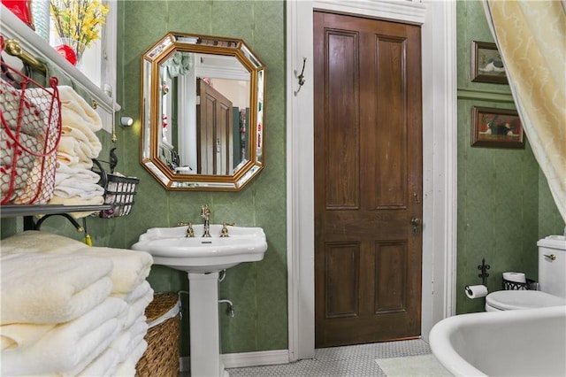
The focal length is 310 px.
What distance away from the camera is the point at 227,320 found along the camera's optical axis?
1.93 metres

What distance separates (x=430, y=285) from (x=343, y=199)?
91 cm

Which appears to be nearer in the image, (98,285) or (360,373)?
(98,285)

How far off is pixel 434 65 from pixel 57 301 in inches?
99.2

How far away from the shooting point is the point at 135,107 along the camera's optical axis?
1.83 m

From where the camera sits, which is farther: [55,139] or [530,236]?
[530,236]

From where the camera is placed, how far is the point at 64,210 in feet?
2.19

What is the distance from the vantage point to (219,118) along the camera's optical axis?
6.32ft

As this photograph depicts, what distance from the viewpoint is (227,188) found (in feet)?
6.24

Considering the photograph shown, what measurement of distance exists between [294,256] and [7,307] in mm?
1638

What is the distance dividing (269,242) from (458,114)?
65.3 inches

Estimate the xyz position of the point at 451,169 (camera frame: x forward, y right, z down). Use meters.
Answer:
(2.20, 1.20, -0.14)

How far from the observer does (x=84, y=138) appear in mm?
844

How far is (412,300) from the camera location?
90.8 inches

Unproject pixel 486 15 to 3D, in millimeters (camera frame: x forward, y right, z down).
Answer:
(978, 647, -549)

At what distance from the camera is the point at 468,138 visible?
2.27 m

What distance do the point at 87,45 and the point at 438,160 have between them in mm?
2192

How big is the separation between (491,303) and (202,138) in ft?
6.64

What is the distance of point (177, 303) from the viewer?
162 centimetres

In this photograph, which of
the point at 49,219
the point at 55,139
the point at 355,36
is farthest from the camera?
the point at 355,36

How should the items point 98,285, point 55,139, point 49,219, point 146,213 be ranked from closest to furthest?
point 98,285
point 55,139
point 49,219
point 146,213

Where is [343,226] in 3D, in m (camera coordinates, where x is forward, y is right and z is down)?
(2.18, 0.43, 0.27)
